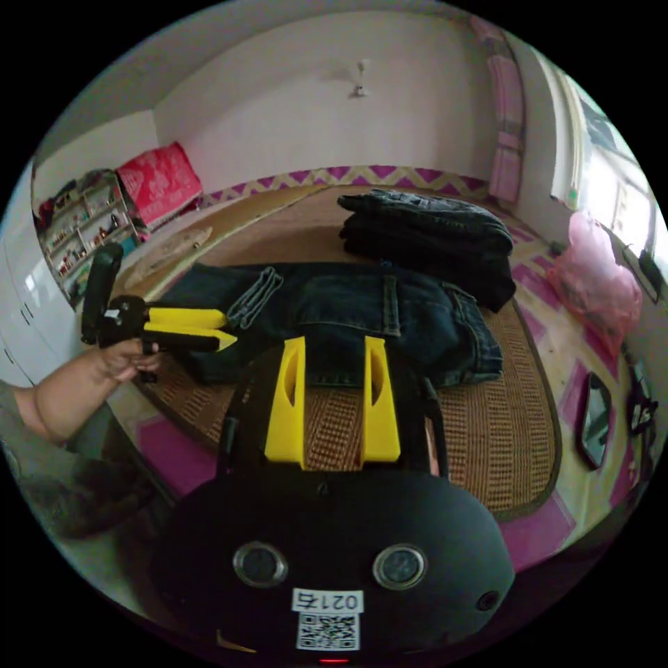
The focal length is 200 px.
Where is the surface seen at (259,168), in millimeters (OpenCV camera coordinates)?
(-806, -1784, 1525)

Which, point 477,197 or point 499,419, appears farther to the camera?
point 477,197

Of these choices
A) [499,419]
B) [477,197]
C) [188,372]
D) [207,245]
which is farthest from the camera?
[477,197]

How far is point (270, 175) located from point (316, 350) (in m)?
2.262

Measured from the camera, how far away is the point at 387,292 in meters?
0.302

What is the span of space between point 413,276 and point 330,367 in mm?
223

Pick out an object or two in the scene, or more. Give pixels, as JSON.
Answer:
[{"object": "shelf", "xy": [76, 229]}, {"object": "red cushion", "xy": [156, 181]}, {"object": "pink bag", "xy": [598, 285]}]

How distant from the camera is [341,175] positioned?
1.478 meters

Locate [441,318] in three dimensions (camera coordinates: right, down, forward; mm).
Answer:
(144, -29, 249)

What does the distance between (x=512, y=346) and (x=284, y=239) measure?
682 mm

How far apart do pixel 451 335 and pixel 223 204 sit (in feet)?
7.688

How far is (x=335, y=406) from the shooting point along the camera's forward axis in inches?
9.23

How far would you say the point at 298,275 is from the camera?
1.295 ft

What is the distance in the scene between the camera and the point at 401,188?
4.311 feet

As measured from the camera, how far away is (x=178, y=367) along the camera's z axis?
0.286m

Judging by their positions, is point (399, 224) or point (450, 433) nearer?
point (450, 433)

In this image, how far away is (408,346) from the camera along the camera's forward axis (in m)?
0.230

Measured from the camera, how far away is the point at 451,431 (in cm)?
19.8
